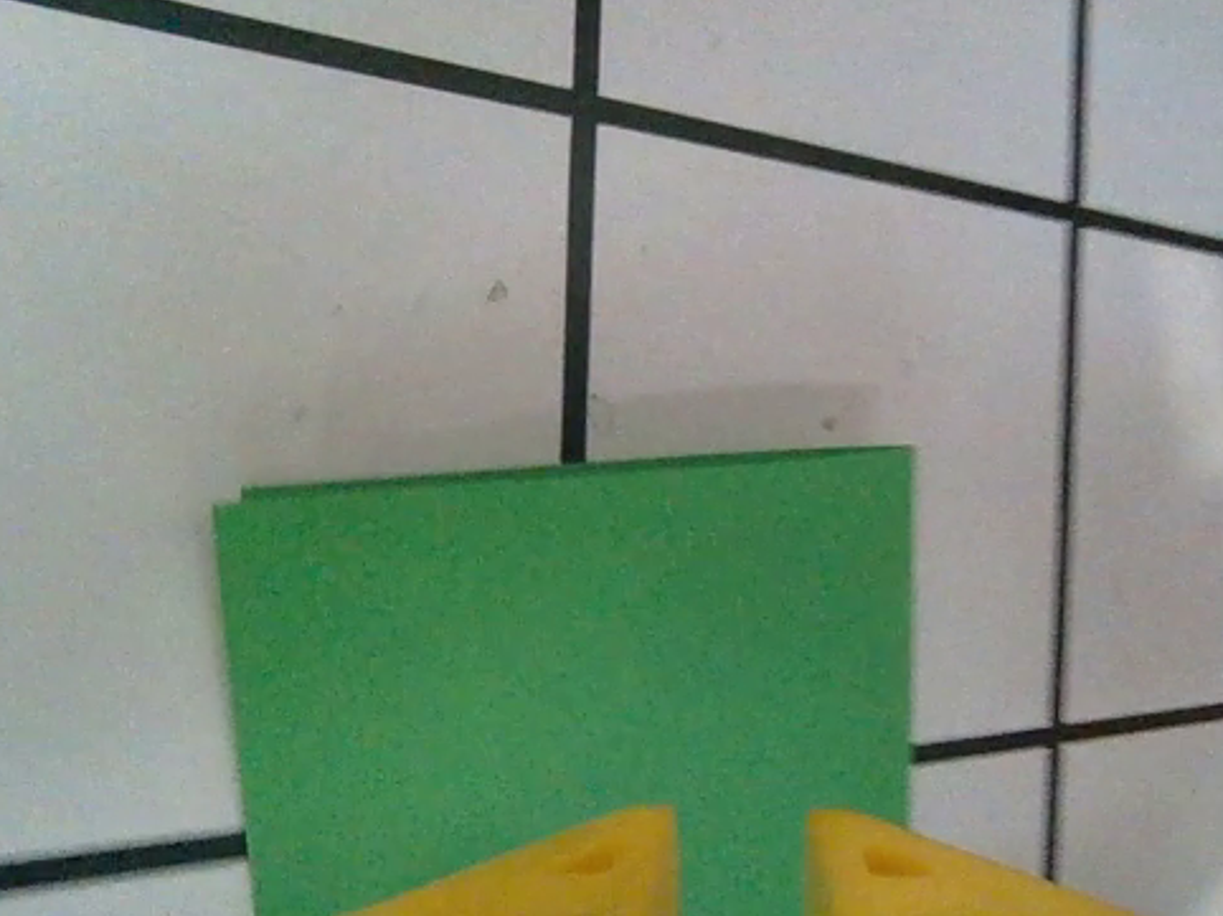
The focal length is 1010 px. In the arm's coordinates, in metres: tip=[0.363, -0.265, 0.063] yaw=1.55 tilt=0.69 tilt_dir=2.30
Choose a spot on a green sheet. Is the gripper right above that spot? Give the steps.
Green sheet: at (493, 660)
Spot straight below the gripper: (533, 728)
Error right in the image ≈ -0.005 m
Error up in the image ≈ 0.010 m
Image right, in the arm's axes = (cos(yaw), sin(yaw)) = (cos(1.55), sin(1.55)) = (0.021, 1.000)
Image up, in the arm's axes = (-sin(yaw), cos(yaw)) = (-1.000, 0.021)
Move = error right * image right + error up * image up = -0.005 * (0.021, 1.000) + 0.010 * (-1.000, 0.021) = (-0.010, -0.005) m
New position = tip + move = (0.363, -0.265) + (-0.010, -0.005) = (0.353, -0.270) m
Length of the move = sqrt((-0.010)^2 + (-0.005)^2) = 0.011 m
Lined up (within 0.02 m)? 0.011 < 0.02, so yes
